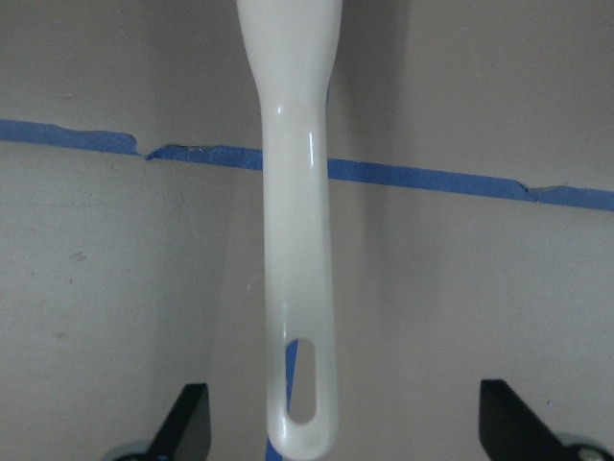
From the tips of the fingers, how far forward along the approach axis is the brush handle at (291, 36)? 0.6 cm
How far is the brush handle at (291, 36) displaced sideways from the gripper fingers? left 1.8 cm
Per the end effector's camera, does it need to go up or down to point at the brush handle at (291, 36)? up
